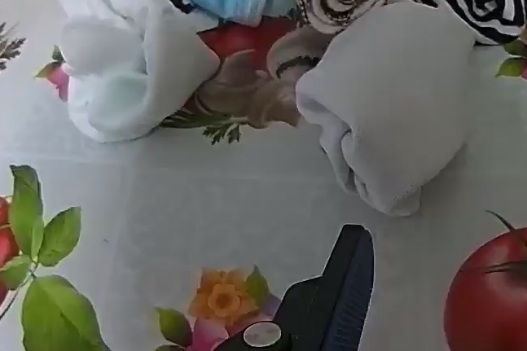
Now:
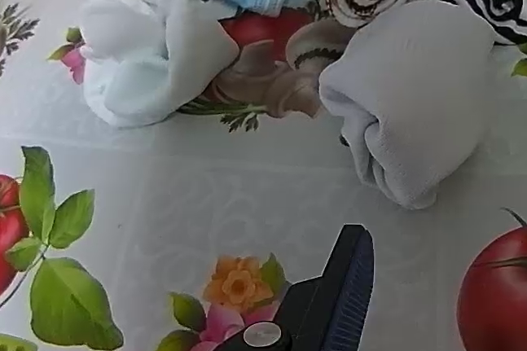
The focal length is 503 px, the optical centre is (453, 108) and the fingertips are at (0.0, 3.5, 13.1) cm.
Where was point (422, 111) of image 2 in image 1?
[401, 117]
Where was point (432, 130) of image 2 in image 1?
[412, 136]
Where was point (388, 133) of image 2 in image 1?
[362, 142]
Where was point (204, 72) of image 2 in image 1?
[184, 85]
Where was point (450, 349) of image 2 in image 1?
out of view
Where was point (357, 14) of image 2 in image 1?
[334, 20]
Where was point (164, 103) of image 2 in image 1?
[145, 117]
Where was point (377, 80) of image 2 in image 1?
[353, 87]
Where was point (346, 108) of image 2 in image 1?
[322, 117]
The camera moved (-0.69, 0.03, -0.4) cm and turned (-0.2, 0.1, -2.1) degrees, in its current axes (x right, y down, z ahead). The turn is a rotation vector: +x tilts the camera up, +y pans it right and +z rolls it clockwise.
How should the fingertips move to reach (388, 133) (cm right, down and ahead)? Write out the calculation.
Match in image 1: (362, 142)
Lens distortion: small
With the camera's turn undone = (362, 142) rotated by (0.2, -0.1, 2.1) degrees = (360, 137)
Shift in x = 360 - 388 = -28 px
Pixels from centre = 360 - 453 = -93 px
Depth = (focal length * move right - pixels from centre * move ahead) / shift = (503 * (-0.69) - (-93) * (-0.4)) / (-28) = (-347.07 - 37.2) / (-28) = -384.27 / (-28) = 13.7 cm
Right of the camera = (x - centre x) * depth / focal length = (388 - 453) * 13.7 / 503 = -1.8 cm
Down from the camera = (y - centre y) * depth / focal length = (133 - 108) * 13.7 / 503 = 0.7 cm
From the fingertips = (right, down, depth) - fingertips = (-1.8, 0.7, 13.7) - (0.0, 3.5, 13.1) = (-1.8, -2.8, 0.6) cm
Between the fingers? no
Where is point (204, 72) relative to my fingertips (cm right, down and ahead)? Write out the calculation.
Match in image 1: (184, 85)
Lens distortion: too large to triangulate
Estimated depth: about 18.0 cm
Right of the camera: about -9.8 cm
Down from the camera: about -1.4 cm
From the fingertips = (right, down, depth) - fingertips = (-9.8, -1.4, 18.0) - (0.0, 3.5, 13.1) = (-9.8, -4.9, 4.9) cm
Between the fingers? no
